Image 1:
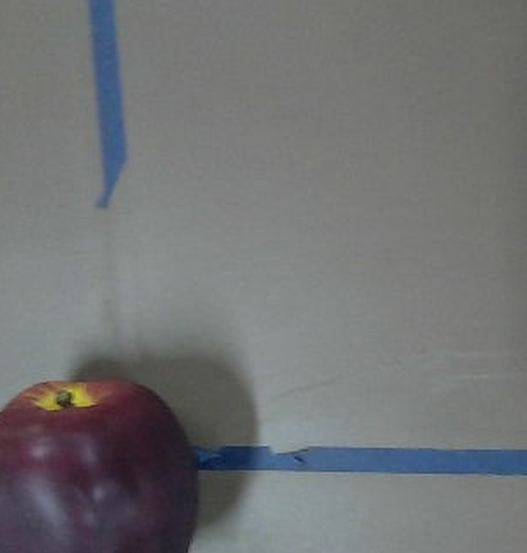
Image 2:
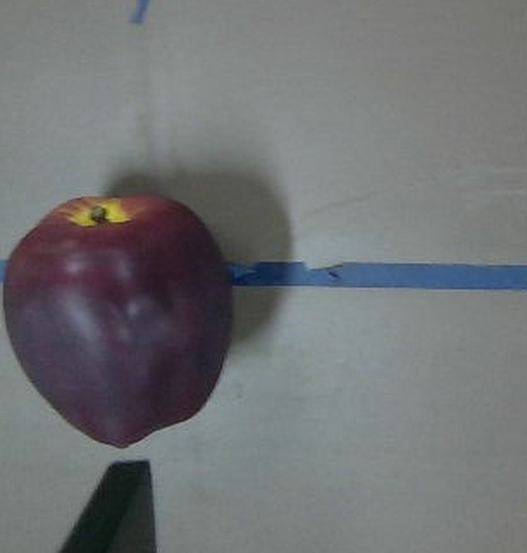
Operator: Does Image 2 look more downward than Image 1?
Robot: yes
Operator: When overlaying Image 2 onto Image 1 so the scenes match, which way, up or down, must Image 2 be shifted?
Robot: down
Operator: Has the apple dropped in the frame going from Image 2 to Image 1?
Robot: yes
